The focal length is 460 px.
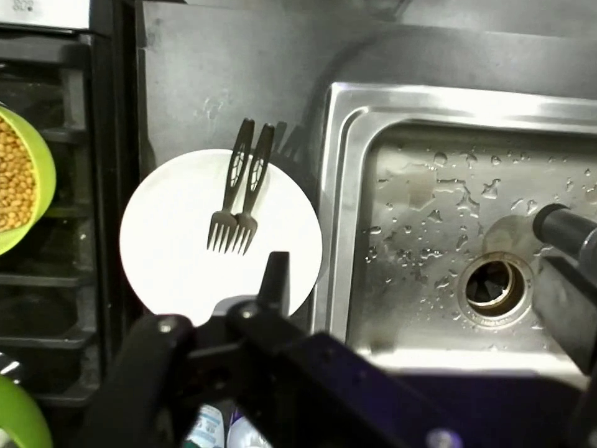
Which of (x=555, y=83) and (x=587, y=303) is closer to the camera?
(x=587, y=303)

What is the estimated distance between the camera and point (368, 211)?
0.597m

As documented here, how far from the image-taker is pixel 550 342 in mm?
653

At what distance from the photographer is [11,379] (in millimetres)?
411

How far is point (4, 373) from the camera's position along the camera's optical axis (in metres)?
0.410

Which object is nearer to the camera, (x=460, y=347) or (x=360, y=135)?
(x=360, y=135)

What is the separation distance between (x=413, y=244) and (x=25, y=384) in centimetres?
45.4

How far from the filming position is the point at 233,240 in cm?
46.1

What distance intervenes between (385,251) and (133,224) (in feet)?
1.097

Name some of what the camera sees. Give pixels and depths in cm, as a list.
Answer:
- desk (202, 106): 45.2 cm
- white bowl (171, 261): 44.7 cm

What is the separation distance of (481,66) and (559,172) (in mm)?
240

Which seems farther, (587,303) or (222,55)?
(222,55)

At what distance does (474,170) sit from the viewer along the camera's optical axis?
1.930 feet

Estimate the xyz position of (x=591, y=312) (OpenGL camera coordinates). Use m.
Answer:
(0.082, -0.025, -0.122)

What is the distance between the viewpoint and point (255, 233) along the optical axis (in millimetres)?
456

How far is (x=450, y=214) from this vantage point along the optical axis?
0.603 m

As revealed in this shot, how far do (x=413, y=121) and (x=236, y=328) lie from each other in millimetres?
388

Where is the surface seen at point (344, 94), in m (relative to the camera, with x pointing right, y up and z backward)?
(0.045, 0.127, -0.445)
